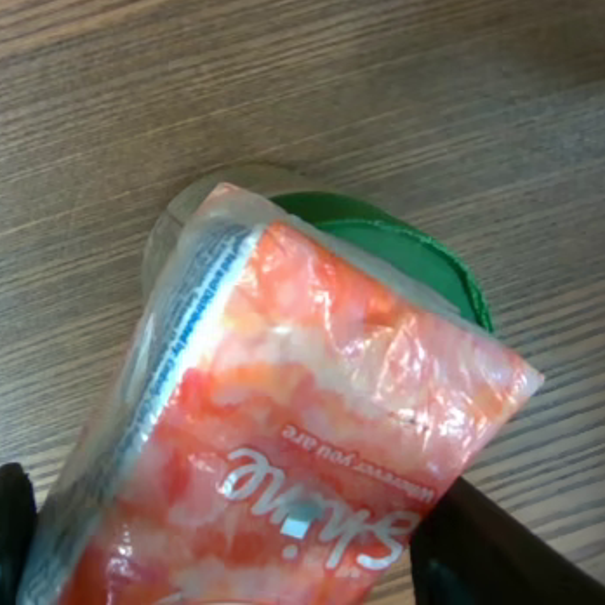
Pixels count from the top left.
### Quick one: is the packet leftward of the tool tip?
no

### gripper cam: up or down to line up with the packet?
up

